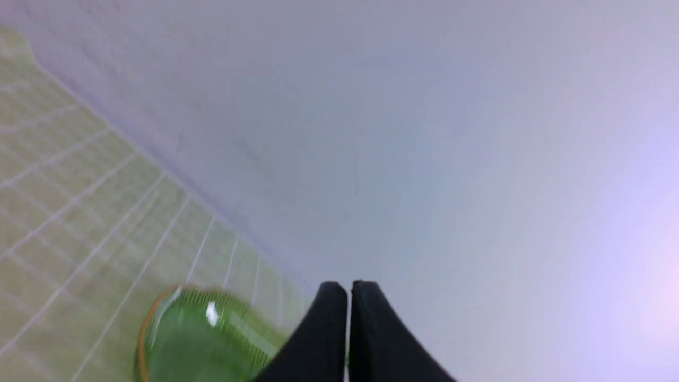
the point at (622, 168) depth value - 73.8 centimetres
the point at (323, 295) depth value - 10.5 centimetres
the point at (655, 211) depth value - 77.8 centimetres
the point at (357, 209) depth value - 75.7 centimetres
